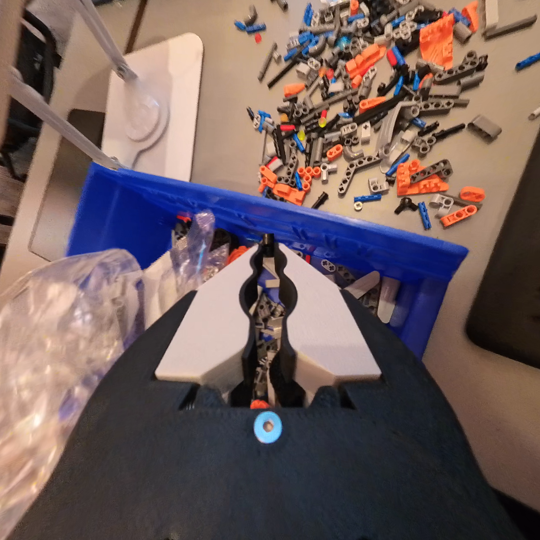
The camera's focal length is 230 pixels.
By my estimate, the surface at (253, 249) is 0.124 metres from the camera.
Depth comparison of the surface at (348, 281) and the surface at (411, 315): the farther is the surface at (348, 281).
As the crow flies, the surface at (411, 315) to the surface at (208, 241) is 0.152 metres.
Checking the surface at (492, 253) against the surface at (59, 252), the one with less depth is the surface at (492, 253).
The surface at (515, 287) is at a depth of 0.162 metres.
